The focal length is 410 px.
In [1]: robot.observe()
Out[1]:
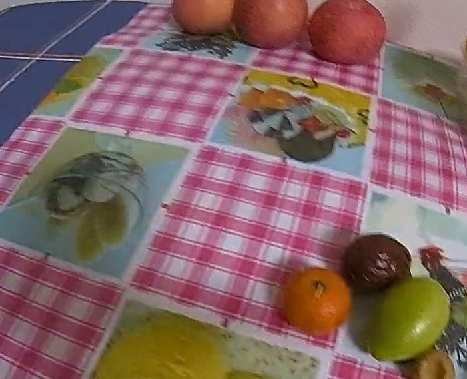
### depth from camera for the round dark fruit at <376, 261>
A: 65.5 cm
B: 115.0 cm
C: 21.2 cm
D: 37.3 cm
C

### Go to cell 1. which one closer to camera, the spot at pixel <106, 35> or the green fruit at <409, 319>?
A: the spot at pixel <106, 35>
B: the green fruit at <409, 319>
B

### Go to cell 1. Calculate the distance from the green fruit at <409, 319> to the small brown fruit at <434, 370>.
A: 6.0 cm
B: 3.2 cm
B

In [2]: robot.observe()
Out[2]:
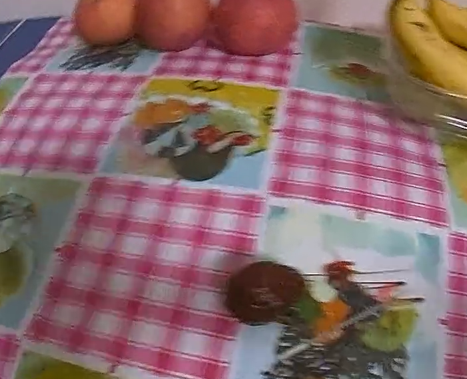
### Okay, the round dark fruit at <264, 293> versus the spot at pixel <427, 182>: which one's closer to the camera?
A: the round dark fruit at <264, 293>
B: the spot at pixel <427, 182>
A

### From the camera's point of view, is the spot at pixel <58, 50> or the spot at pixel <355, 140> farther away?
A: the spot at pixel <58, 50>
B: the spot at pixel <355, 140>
A

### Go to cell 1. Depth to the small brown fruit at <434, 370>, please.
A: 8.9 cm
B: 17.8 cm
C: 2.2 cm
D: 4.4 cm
B

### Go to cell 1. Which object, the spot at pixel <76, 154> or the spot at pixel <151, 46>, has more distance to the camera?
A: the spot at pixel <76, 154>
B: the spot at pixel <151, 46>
B

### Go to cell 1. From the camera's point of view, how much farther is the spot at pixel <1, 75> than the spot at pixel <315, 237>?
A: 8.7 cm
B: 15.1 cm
B

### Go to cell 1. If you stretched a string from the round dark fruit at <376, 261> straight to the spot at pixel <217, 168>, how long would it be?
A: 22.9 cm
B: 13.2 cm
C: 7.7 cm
B

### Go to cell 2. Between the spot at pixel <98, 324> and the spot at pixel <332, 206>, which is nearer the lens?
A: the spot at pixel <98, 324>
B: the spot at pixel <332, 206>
A

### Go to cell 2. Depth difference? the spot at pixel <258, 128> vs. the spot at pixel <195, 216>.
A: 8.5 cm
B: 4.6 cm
B

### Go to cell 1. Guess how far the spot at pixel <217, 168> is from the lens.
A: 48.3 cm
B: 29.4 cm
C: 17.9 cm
B

